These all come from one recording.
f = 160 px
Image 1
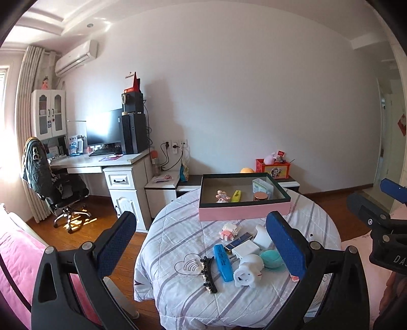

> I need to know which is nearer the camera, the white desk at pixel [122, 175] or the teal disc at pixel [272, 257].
teal disc
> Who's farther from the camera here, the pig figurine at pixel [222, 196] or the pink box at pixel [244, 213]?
pig figurine
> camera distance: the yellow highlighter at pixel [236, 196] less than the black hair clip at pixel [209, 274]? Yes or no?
no
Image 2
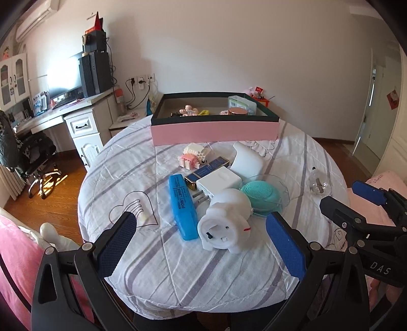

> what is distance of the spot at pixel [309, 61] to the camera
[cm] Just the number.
117.1
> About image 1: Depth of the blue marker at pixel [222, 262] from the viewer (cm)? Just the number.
27.4
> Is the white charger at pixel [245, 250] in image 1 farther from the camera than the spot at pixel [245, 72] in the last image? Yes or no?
no
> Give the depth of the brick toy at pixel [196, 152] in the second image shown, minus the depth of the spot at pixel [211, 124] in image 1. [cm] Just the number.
-131.1
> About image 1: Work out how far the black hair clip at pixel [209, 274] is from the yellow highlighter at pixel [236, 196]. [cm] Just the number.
31.8
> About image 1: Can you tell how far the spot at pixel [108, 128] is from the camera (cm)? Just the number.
146.7
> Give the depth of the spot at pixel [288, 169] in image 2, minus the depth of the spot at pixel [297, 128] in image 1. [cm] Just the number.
-125.8
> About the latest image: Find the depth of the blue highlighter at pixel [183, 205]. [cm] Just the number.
18.1
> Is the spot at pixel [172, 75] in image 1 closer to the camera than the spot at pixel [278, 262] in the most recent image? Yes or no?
no
